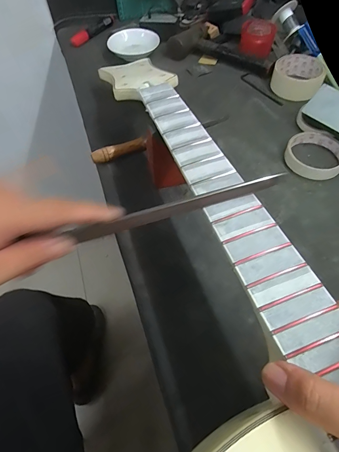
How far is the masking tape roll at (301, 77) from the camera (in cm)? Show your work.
Endpoints: (271, 77), (325, 77)
Actual size ≈ 9.9 cm
Size in pixels = 325 - 271 = 54 px
Focal length ≈ 300 px
Distance from the camera = focal length × actual size / size in pixels = 300 × 9.9 / 54 = 55.0 cm
